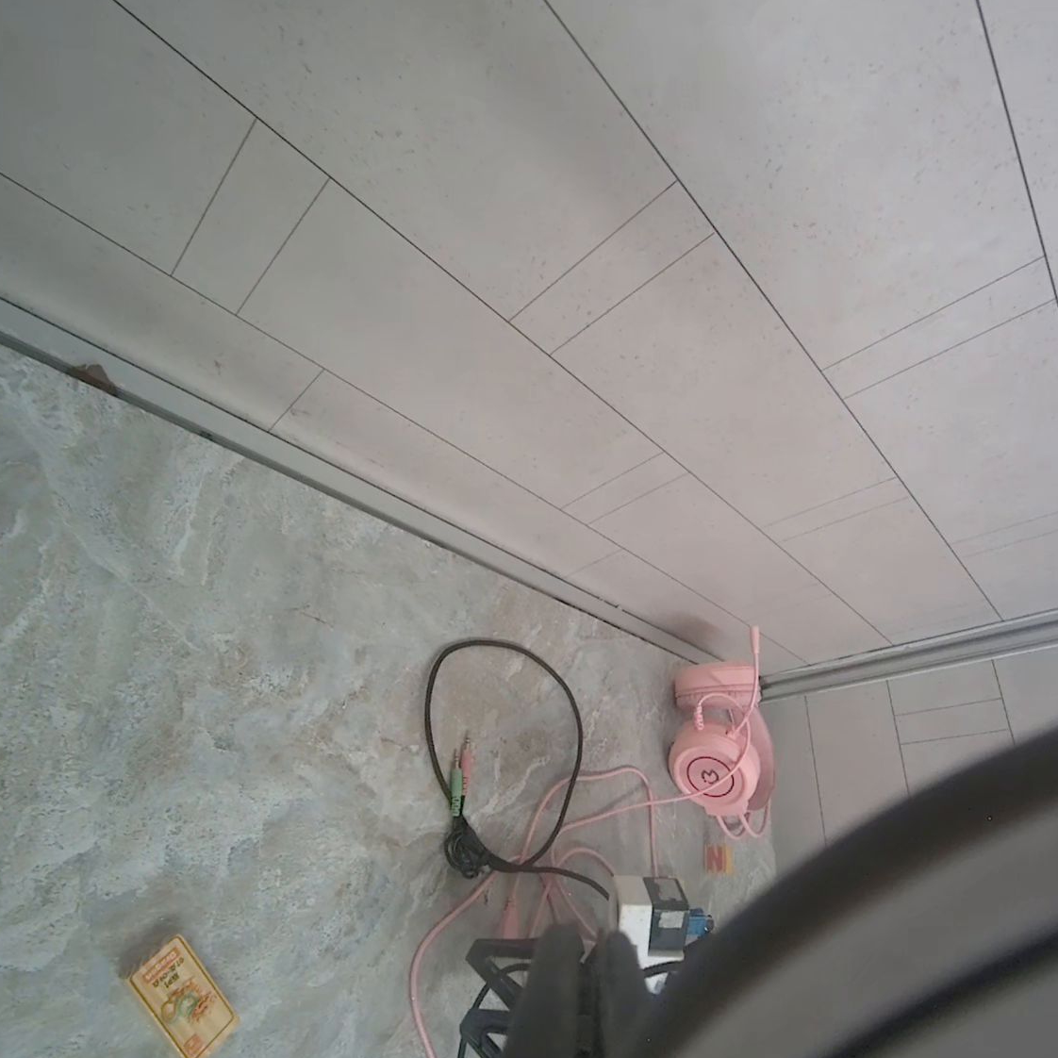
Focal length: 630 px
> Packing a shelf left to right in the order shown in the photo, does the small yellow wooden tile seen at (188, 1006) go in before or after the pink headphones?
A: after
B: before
B
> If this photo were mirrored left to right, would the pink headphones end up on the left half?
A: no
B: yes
B
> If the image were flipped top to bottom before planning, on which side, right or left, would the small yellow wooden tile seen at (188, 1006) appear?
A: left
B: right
A
